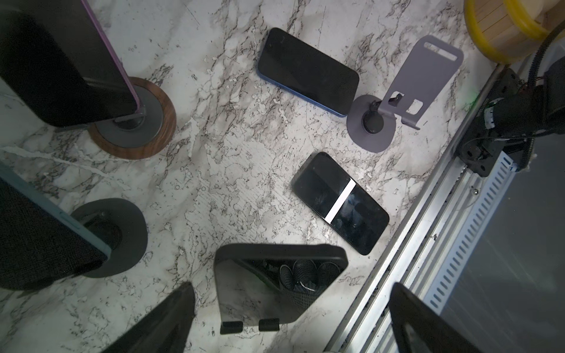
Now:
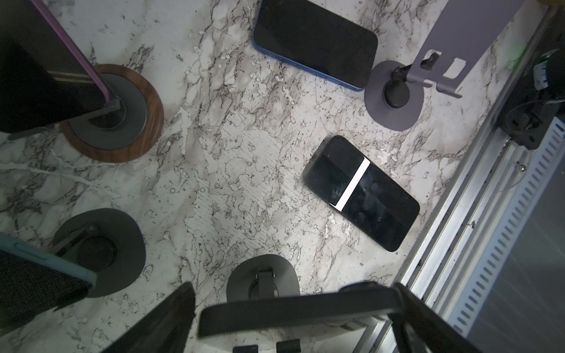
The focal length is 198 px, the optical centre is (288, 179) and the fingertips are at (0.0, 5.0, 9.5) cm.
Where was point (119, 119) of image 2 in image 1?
[138, 123]
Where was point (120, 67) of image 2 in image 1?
[143, 80]
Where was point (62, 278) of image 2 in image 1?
[85, 248]
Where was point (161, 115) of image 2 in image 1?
[174, 122]
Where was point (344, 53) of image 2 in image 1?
[331, 85]
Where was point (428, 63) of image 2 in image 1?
[394, 101]
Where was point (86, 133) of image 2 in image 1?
[108, 131]
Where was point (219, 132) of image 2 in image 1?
[222, 141]
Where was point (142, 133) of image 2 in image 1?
[157, 136]
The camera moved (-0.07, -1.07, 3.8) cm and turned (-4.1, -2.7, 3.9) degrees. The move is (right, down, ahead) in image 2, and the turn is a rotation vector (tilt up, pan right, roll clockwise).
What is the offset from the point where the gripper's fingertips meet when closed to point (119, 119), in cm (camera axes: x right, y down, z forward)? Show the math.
Match in image 1: (138, 123)
Lens distortion: small
With the camera's turn undone = (138, 123) rotated by (4.1, 2.7, -3.9) degrees = (145, 120)
Shift in x = 145 - 119 = 26 px
Pixels from centre = 145 - 288 = -143 px
Depth = (focal length * move right - pixels from centre * move ahead) / shift = (198 * (-0.07) - (-143) * 3.8) / 26 = (-13.86 - (-543.4)) / 26 = 529.54 / 26 = 20.4 cm
Right of the camera: about -17.6 cm
Down from the camera: about -5.8 cm
Offset = (right, down, depth) - fingertips = (-17.6, -5.8, 20.4) - (0.0, 5.0, 9.5) = (-17.6, -10.8, 10.9) cm
Between the fingers? no
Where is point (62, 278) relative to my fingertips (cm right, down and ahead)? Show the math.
Match in image 1: (85, 248)
Lens distortion: small
With the camera's turn undone = (85, 248) rotated by (4.1, 2.7, -3.9) degrees = (112, 242)
Shift in x = 112 - 62 = 50 px
Pixels from centre = 112 - 288 = -176 px
Depth = (focal length * move right - pixels from centre * move ahead) / shift = (198 * (-0.07) - (-176) * 3.8) / 50 = (-13.86 - (-668.8)) / 50 = 654.94 / 50 = 13.1 cm
Right of the camera: about -15.0 cm
Down from the camera: about 6.1 cm
Offset = (right, down, depth) - fingertips = (-15.0, 6.1, 13.1) - (0.0, 5.0, 9.5) = (-15.0, 1.1, 3.6) cm
Between the fingers? no
